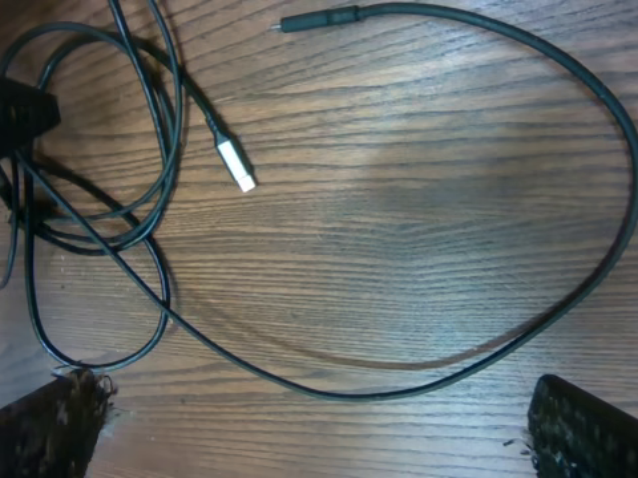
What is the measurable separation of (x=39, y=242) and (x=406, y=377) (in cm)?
27.8

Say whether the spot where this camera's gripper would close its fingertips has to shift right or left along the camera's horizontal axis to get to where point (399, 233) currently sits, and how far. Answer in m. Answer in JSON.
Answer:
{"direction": "right", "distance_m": 0.039}

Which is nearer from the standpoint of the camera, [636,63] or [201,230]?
[636,63]

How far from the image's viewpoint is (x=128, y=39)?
22.2 centimetres

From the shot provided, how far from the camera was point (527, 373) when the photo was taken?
214 mm

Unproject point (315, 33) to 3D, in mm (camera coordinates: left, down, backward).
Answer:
(1, -93, -195)

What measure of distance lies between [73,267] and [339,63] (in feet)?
0.80

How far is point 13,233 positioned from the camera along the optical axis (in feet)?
1.02

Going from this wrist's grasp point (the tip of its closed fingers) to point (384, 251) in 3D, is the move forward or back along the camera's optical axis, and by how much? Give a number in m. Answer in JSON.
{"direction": "forward", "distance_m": 0.125}

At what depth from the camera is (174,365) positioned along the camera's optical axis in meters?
0.31

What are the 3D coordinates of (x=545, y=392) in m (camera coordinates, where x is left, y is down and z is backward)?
(-0.047, 0.032, -0.088)

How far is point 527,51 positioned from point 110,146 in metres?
0.23

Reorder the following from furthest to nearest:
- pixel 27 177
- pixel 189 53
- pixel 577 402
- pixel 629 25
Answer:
pixel 27 177
pixel 189 53
pixel 629 25
pixel 577 402

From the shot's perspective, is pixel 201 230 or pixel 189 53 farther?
pixel 201 230

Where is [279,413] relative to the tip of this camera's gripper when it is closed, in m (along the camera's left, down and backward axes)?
(0.027, 0.082, -0.193)

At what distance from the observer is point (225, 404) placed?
0.999 feet

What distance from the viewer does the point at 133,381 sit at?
1.099ft

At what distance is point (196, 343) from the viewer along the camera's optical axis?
0.964 feet

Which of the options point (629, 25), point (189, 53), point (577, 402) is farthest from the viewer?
point (189, 53)

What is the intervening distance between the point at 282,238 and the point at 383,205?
0.06 metres

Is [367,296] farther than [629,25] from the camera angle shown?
Yes

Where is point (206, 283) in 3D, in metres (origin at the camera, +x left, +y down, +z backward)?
(0.070, 0.028, -0.272)

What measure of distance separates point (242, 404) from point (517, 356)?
0.18 metres

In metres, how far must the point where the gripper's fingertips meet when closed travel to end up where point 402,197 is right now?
0.13

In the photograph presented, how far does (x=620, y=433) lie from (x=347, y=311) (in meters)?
0.18

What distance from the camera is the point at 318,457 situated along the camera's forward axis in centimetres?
28.9

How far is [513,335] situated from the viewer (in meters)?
0.21
